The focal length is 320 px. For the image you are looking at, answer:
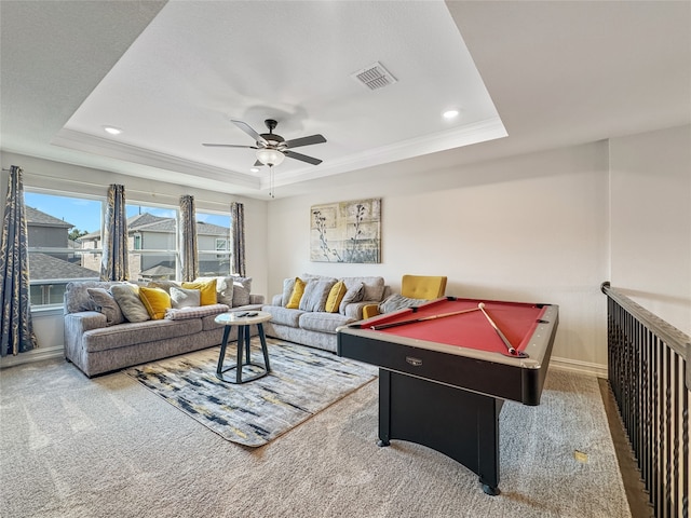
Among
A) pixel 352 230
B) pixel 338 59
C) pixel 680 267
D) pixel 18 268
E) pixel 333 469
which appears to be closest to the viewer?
pixel 333 469

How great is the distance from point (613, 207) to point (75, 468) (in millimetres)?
4831

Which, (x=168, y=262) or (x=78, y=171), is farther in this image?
(x=168, y=262)

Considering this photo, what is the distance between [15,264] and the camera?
367 cm

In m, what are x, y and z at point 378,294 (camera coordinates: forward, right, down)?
(4.69, 0.49, 0.52)

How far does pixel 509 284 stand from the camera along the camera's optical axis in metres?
3.86

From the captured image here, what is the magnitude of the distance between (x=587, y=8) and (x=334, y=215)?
4.27m

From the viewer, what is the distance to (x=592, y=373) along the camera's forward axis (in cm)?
338

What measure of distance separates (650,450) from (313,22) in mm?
2993

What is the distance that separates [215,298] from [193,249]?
110cm

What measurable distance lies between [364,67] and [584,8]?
4.27ft

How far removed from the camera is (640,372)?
75.0 inches

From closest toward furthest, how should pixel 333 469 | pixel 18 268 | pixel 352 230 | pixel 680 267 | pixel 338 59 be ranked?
pixel 333 469
pixel 338 59
pixel 680 267
pixel 18 268
pixel 352 230

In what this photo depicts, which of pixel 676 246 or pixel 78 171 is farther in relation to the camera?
pixel 78 171

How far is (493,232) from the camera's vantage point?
3.98 metres

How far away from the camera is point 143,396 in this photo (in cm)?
286

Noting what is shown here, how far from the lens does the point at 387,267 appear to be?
4949 millimetres

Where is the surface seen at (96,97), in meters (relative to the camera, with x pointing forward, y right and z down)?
(2.72, -2.15, -1.39)

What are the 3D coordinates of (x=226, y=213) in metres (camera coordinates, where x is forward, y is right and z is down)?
(6.11, -2.31, -0.89)

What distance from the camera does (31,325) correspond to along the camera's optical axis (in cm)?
380

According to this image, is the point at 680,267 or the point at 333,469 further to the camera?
the point at 680,267

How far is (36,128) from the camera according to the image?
2967 mm

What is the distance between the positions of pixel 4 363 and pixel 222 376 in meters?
2.65
